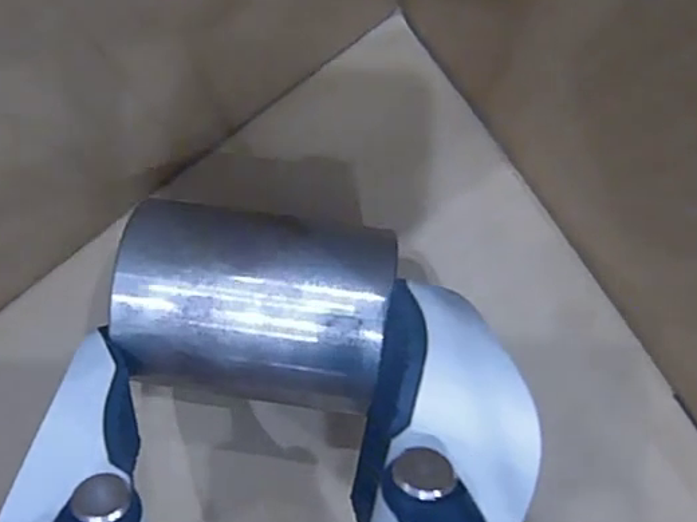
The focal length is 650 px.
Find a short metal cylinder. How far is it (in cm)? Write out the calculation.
Pixel: (252, 316)
Edge pixels: (235, 396), (263, 214)
Apparent size = √((263 - 235)² + (396 - 214)²) = 184 px
True size ≈ 3.7 cm
Distance from the camera = focal length × true size / apparent size = 650 × 3.7 / 184 = 13.1 cm
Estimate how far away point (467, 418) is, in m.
0.094
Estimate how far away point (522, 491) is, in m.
0.090
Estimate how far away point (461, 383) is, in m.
0.098
